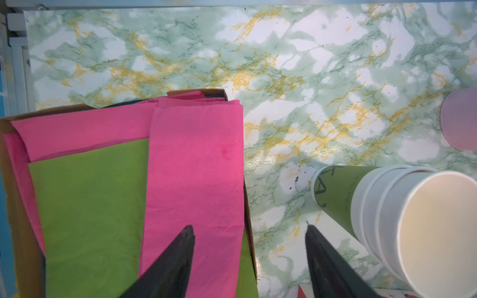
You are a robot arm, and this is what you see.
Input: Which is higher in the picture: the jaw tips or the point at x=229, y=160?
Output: The point at x=229, y=160.
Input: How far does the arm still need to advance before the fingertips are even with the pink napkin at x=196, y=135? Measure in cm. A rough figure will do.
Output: 10cm.
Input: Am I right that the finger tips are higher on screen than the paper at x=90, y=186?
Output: No.
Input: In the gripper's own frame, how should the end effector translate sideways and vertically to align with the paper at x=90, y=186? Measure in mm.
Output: 158mm to the left and 27mm down.
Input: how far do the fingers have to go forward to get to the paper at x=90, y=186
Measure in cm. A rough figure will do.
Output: 7cm.
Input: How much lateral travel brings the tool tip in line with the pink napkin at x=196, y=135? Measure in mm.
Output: 54mm to the left.
